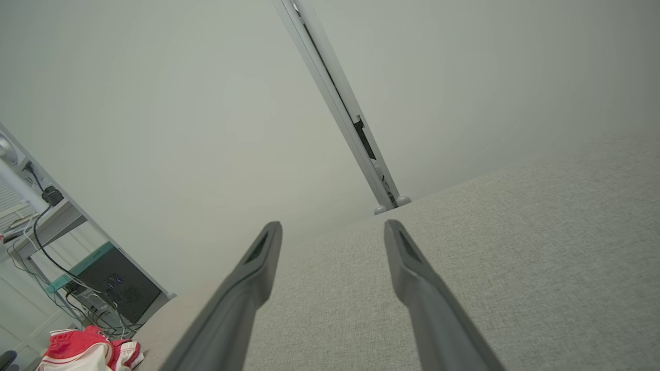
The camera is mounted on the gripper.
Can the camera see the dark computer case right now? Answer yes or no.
Yes

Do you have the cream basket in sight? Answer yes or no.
No

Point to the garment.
<87, 352>

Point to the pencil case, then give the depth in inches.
Not visible

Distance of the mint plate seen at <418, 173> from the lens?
No mint plate in this image

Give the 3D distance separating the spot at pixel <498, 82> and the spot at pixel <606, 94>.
About 10 in

